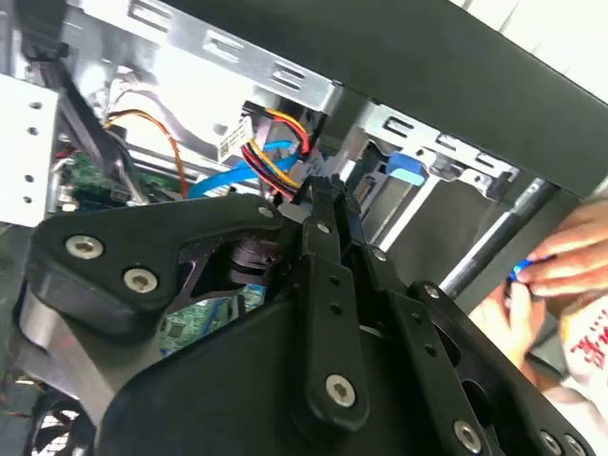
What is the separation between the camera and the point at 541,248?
0.402m

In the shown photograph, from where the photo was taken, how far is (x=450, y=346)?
0.343ft

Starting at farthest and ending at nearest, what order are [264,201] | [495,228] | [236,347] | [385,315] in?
[495,228]
[264,201]
[385,315]
[236,347]

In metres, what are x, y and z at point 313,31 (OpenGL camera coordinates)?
(0.003, 0.060, -0.116)

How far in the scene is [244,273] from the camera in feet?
0.364

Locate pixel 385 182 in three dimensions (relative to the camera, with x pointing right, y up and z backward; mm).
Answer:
(39, 20, -176)

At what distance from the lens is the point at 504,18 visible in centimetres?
28.7

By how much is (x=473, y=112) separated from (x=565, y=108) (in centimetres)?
3.8

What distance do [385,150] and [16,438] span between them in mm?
384

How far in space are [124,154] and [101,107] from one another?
33 millimetres

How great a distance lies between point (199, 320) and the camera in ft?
1.362

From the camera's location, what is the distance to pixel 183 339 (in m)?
0.431

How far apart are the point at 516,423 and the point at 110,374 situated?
83 mm

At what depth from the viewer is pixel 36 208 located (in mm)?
148

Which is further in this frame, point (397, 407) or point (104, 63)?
point (104, 63)

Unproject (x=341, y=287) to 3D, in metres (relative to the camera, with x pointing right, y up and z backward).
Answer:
(0.009, -0.014, -0.089)

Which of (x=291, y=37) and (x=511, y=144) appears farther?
(x=511, y=144)

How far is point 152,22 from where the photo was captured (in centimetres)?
10.9

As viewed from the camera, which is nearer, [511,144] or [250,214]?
[250,214]

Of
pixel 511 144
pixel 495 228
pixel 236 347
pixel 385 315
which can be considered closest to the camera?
pixel 236 347

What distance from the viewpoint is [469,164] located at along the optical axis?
6.27 inches

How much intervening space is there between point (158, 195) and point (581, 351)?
0.695 meters

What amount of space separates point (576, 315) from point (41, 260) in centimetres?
75.7
